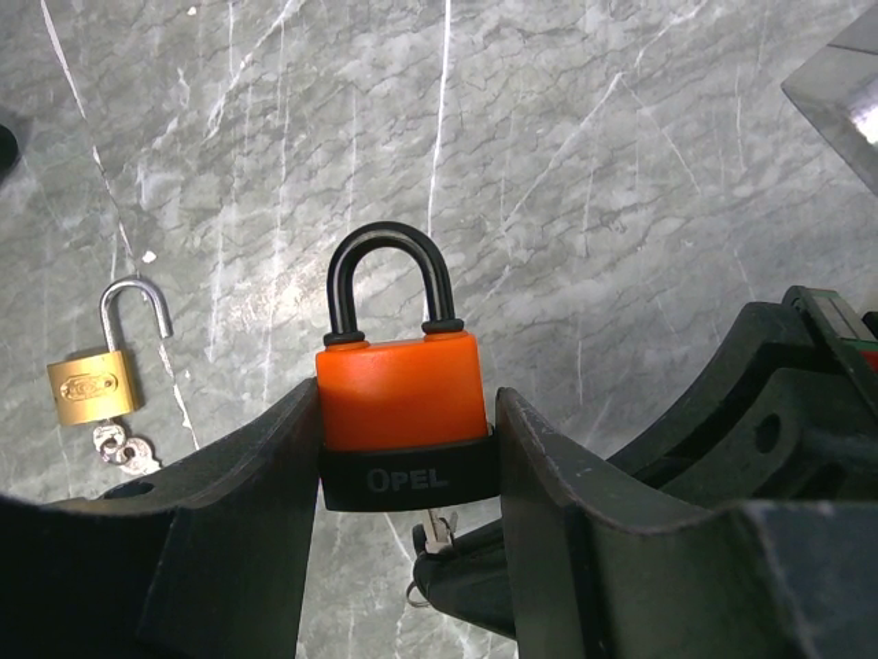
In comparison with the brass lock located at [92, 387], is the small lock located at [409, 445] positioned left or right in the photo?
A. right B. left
A
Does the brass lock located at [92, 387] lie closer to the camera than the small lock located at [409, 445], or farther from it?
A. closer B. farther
B
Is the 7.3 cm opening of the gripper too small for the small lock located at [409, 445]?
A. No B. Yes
A
